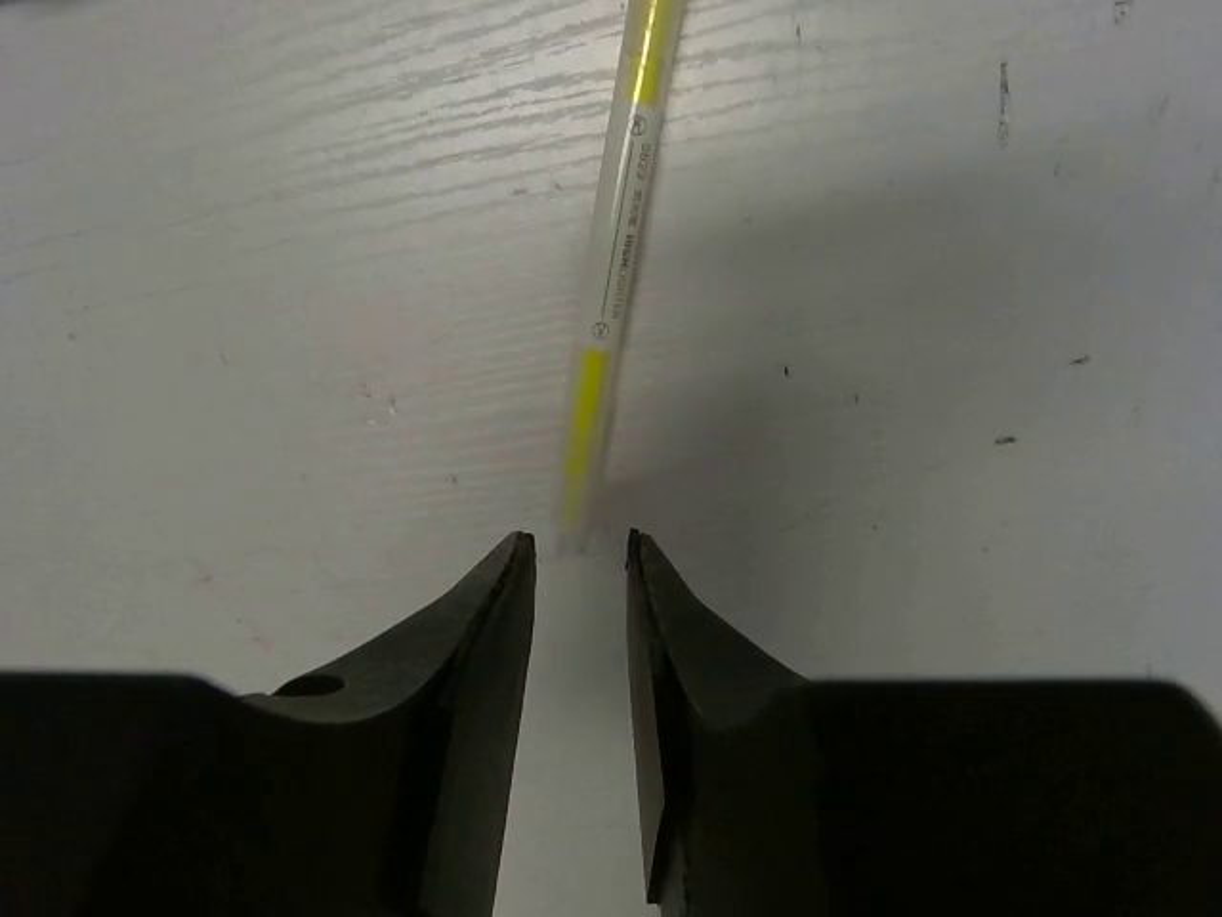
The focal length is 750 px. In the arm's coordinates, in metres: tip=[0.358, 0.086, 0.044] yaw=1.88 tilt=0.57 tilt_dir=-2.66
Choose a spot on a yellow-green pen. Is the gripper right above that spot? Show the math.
Yellow-green pen: at (621, 249)
Spot straight below the gripper: (599, 499)
Offset right in the picture ≈ 0.005 m
Offset up in the picture ≈ 0.057 m
Picture right, in the arm's axes = (cos(yaw), sin(yaw)) = (cos(1.88), sin(1.88)) = (-0.304, 0.953)
Picture up, in the arm's axes = (-sin(yaw), cos(yaw)) = (-0.953, -0.304)
Move = offset right * picture right + offset up * picture up = 0.005 * (-0.304, 0.953) + 0.057 * (-0.953, -0.304) = (-0.056, -0.013) m
Goal = tip + move = (0.358, 0.086) + (-0.056, -0.013) = (0.302, 0.073) m
Distance to move = sqrt((-0.056)^2 + (-0.013)^2) = 0.057 m
Lined up (within 0.02 m)? 0.057 >= 0.02, so no
